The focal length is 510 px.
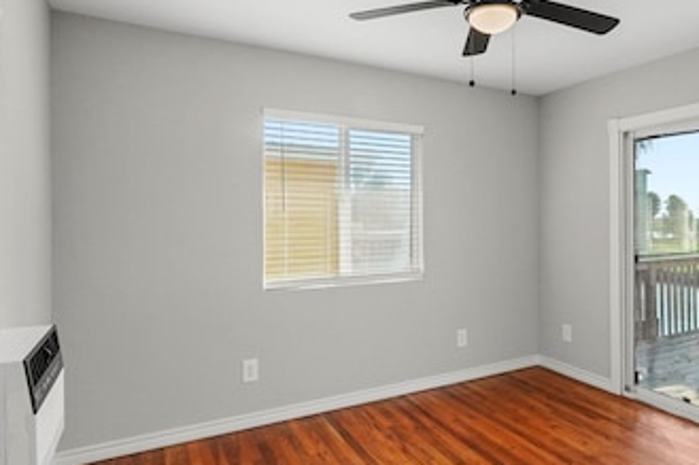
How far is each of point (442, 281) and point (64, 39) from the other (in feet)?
9.07

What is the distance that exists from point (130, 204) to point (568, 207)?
10.1ft

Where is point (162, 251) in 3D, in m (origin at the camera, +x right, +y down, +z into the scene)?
(-1.01, 0.10, 3.22)

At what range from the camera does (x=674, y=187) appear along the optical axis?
314 centimetres

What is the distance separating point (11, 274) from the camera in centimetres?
223

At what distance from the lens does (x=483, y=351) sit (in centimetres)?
408

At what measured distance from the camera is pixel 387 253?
150 inches

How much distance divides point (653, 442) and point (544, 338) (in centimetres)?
156

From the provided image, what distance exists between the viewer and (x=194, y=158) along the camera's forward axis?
10.7ft

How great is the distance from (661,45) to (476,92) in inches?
57.7

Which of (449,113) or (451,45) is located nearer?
(451,45)

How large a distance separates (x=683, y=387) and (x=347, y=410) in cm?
230

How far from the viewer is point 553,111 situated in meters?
4.05

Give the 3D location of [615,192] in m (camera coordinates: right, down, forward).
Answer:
(1.99, -0.30, 3.45)

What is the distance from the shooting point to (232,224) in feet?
11.0

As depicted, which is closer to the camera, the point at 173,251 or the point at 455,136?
the point at 173,251

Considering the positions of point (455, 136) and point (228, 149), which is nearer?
point (228, 149)

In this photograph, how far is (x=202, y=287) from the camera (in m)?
3.30

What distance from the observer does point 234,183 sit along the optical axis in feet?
10.9

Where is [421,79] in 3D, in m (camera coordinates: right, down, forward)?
(0.59, -1.17, 3.80)

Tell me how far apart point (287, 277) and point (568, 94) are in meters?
2.63
